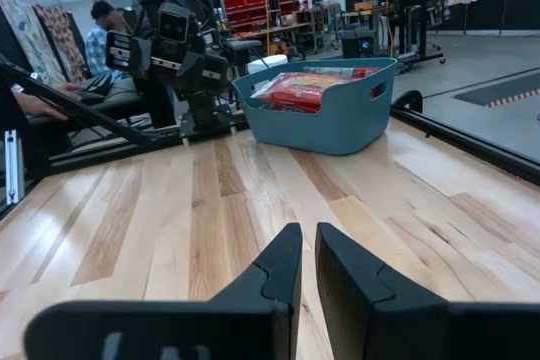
the basket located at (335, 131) forward offset from the fingertips along the gripper's axis ... 16.3 in.
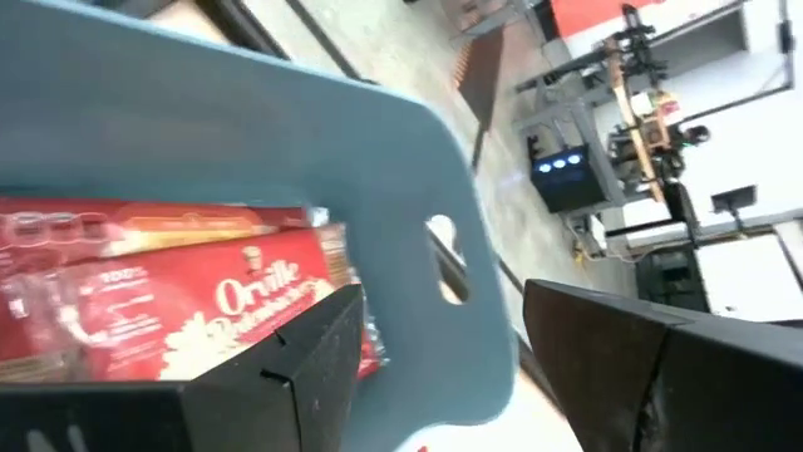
the bin located at (152, 114) forward offset from the fingertips along the gripper's axis ... 2.6 in.
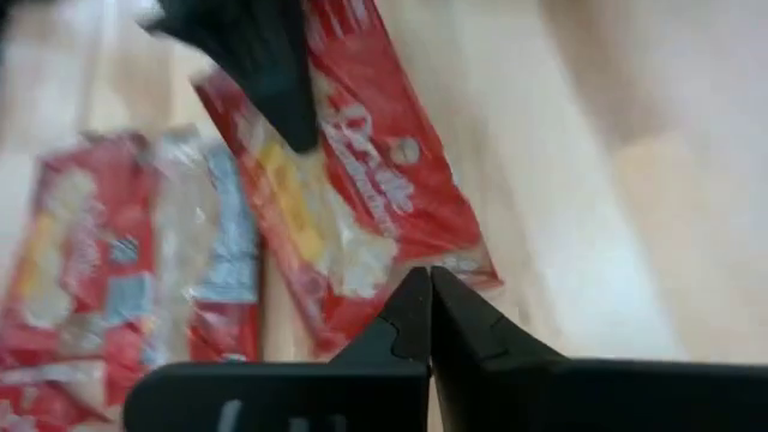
the bag located at (361, 205) forward offset from the fingertips along the gripper's axis ... 3.0 in.
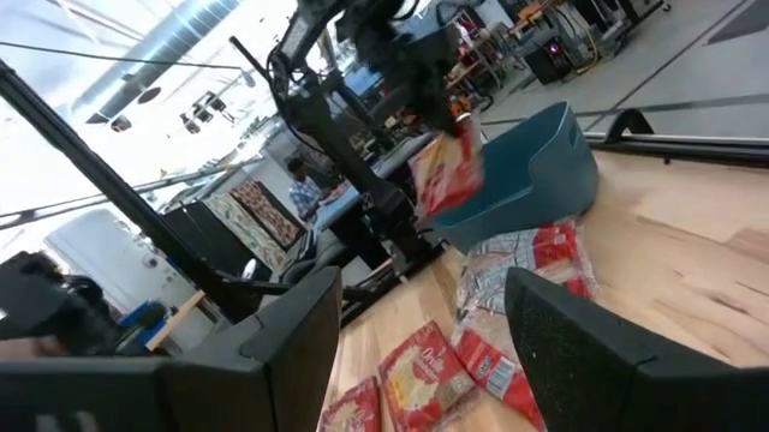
the bag located at (447, 166) forward offset from the fingertips along the gripper's axis ... 17.2 in.
